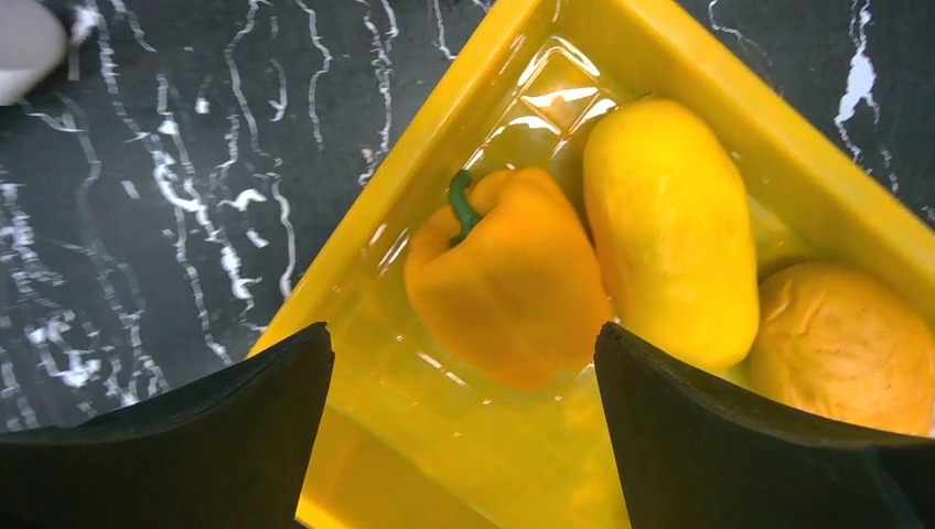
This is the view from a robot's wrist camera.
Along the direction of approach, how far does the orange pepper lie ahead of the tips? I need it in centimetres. About 1.8 centimeters.
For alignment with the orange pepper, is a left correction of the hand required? No.
